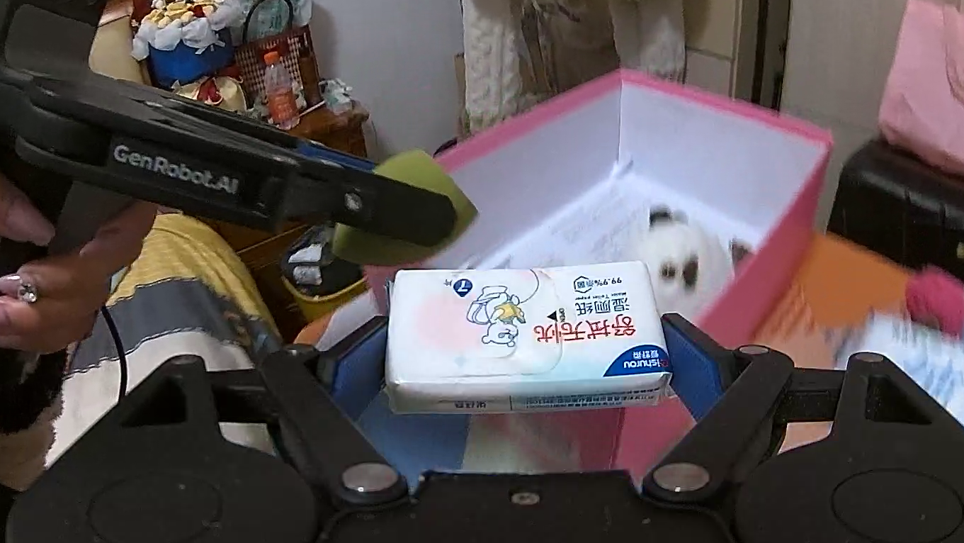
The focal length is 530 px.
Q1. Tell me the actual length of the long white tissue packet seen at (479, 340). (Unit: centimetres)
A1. 6.8 centimetres.

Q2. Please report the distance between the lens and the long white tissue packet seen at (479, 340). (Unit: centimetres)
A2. Looks like 12.7 centimetres.

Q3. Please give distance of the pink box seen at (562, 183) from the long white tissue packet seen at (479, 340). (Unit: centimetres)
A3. Roughly 33.5 centimetres.

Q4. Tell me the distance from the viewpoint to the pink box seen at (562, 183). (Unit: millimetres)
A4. It's roughly 455 millimetres from the lens.

